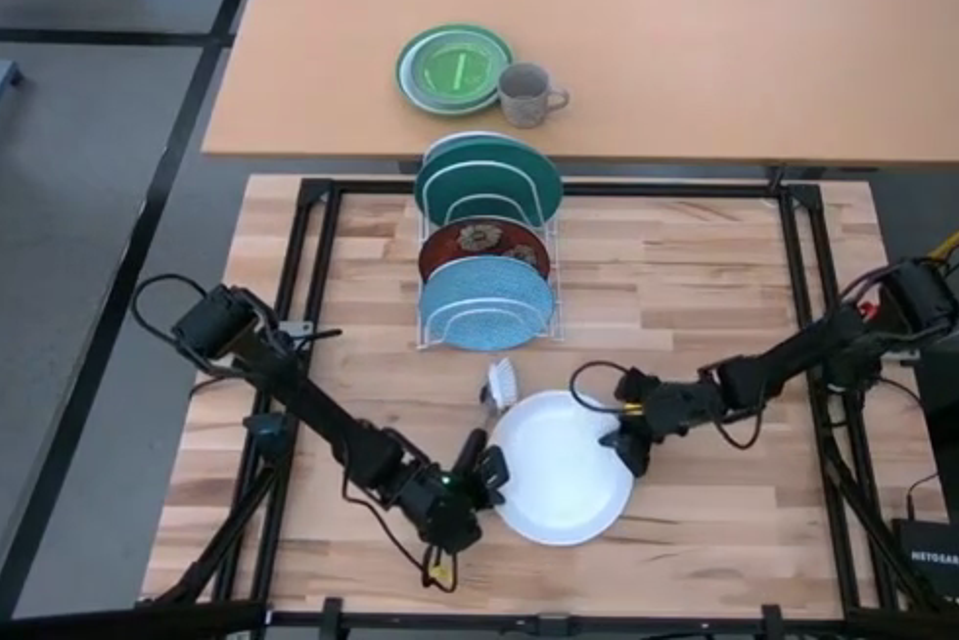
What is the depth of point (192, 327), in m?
0.664
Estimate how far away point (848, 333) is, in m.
0.696
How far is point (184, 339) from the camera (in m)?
0.671
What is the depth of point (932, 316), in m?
0.666
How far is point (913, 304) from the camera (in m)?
0.680
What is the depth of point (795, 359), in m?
0.758
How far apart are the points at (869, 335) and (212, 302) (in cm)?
72.2
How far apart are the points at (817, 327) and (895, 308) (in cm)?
8.7
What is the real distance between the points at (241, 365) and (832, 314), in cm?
79.2
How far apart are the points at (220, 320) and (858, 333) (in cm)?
69.9
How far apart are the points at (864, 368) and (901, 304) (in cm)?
22.2
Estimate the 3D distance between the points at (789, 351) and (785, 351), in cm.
0.6
